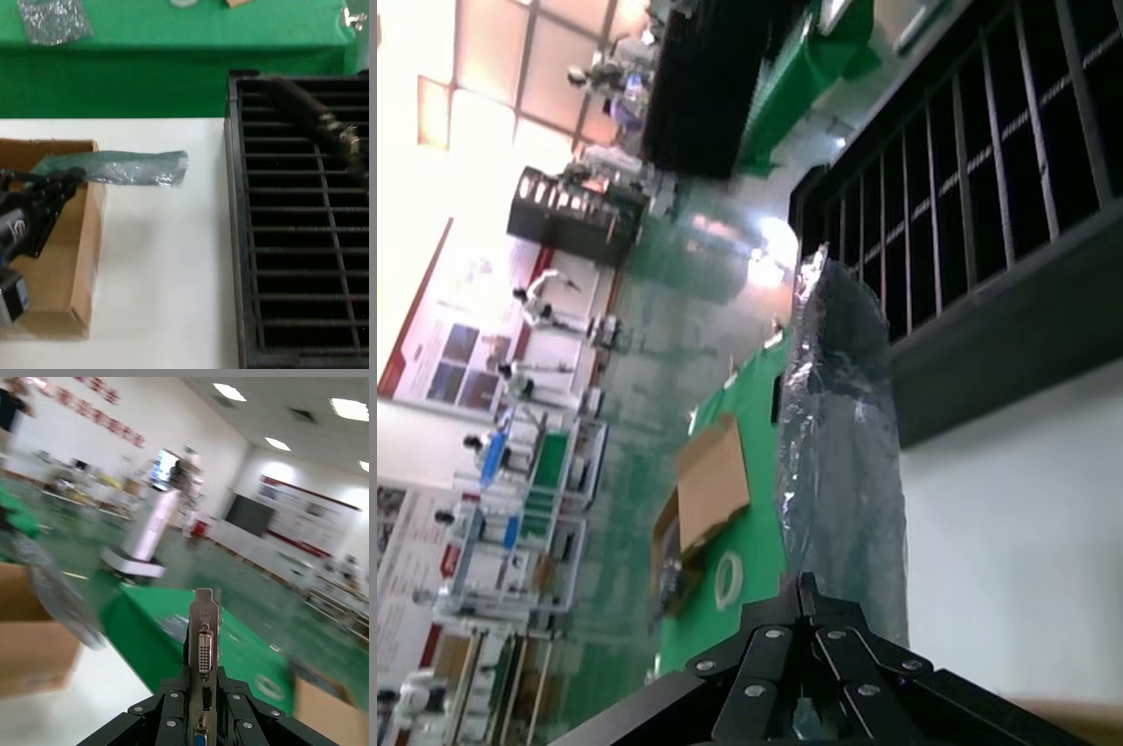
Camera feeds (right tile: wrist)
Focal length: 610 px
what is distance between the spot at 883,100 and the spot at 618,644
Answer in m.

About 4.29 meters, straight-line.

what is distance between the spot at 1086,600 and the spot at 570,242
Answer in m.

About 8.45 meters, straight-line.

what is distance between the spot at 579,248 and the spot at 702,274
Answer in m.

About 3.98 meters, straight-line.

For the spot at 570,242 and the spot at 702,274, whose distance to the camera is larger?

The spot at 570,242 is the more distant one.

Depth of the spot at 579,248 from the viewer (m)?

Roughly 8.30 meters.

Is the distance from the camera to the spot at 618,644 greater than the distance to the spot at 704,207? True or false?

false

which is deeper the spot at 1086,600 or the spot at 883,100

The spot at 883,100 is more distant.

